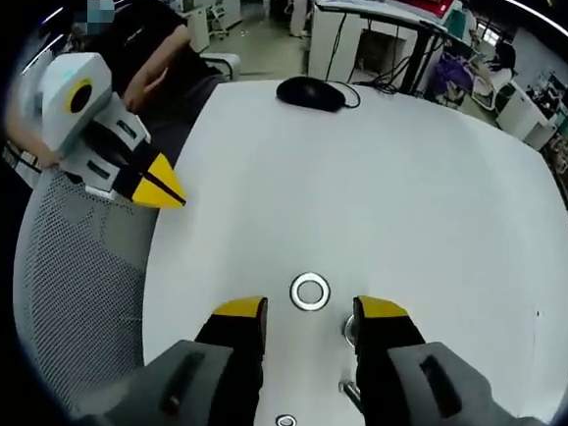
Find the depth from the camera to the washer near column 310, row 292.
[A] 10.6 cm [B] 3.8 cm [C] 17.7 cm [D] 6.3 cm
[C]
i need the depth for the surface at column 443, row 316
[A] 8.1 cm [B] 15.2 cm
[B]
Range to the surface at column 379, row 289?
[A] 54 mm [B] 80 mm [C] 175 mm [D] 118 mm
[C]
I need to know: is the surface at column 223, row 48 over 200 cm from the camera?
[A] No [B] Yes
[B]
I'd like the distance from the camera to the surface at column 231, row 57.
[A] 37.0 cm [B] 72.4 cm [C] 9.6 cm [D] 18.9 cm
[B]
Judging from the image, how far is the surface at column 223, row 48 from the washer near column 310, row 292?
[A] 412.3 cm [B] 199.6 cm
[A]
